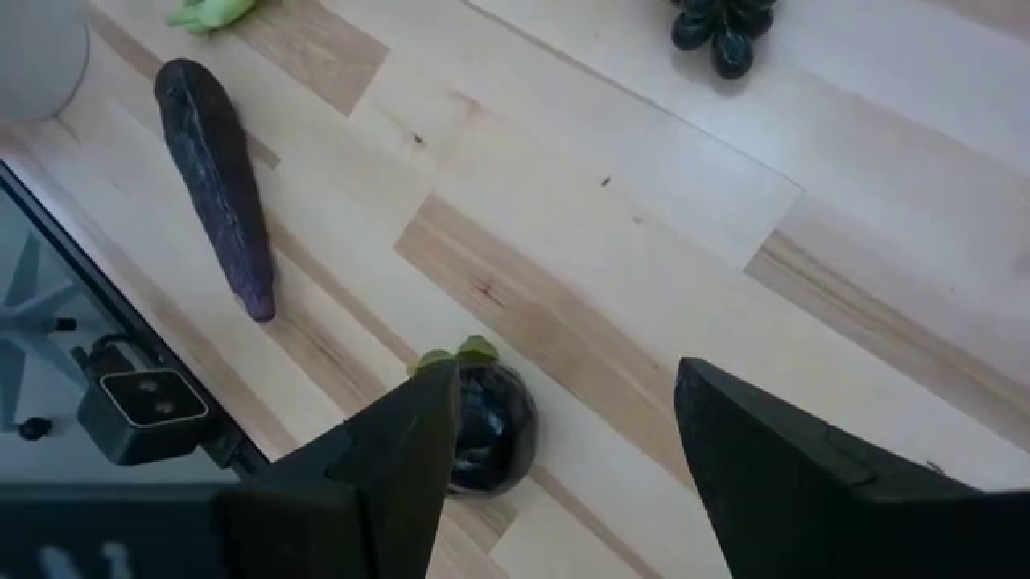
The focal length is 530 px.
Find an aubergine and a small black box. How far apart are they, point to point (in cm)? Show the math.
Aubergine: pixel (205, 137), depth ≈ 29.7 cm
Small black box: pixel (145, 415), depth ≈ 27.2 cm
Difference in the image plane ≈ 15.4 cm
Depth difference = 29.7 − 27.2 = 2.5 cm
Distance = √(difference in the image plane² + depth difference²) = √(15.4² + 2.5²) = 15.6 cm
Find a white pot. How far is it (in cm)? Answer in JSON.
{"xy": [44, 32], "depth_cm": 36.6}
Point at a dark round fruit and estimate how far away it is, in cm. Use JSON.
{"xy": [692, 29], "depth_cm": 22.2}
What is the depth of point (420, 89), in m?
0.290
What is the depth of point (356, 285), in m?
0.292
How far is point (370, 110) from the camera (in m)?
0.300
